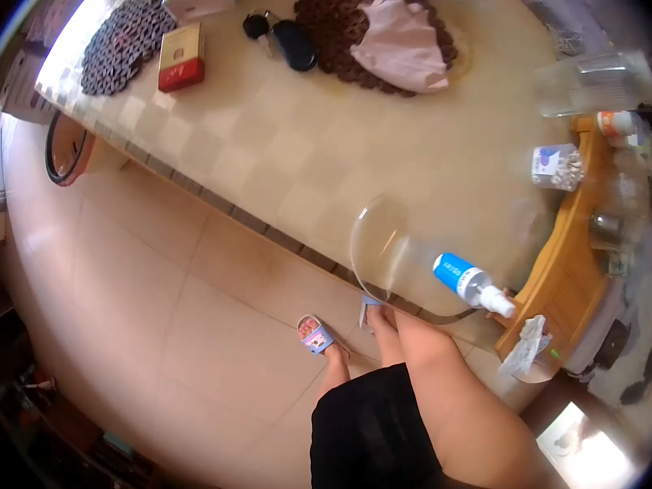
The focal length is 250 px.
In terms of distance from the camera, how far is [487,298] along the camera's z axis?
20.1 cm

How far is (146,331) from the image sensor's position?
811 mm

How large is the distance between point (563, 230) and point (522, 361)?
0.225m

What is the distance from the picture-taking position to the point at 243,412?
0.927 m

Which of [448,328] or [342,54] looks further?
[448,328]

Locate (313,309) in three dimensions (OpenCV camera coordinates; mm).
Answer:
(-41, 210, 791)

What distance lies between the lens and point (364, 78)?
238 mm

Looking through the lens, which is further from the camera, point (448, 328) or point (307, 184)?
point (448, 328)

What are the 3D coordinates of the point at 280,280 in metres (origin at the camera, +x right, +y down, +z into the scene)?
(-0.139, 0.110, 0.756)

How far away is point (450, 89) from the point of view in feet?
0.826

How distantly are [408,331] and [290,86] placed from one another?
1.293 ft

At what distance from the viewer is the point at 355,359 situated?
0.851 meters

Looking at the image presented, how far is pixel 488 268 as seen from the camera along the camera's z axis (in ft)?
1.035

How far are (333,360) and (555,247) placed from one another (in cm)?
68.8

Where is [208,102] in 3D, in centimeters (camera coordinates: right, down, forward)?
(-14.0, -16.5, 23.5)

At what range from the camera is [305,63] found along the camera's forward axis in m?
0.218

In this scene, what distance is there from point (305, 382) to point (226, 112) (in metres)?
0.941

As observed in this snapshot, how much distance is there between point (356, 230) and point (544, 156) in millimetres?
323

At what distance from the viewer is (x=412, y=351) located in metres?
0.365

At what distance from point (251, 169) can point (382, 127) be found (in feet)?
0.516

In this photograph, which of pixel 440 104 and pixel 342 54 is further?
pixel 440 104
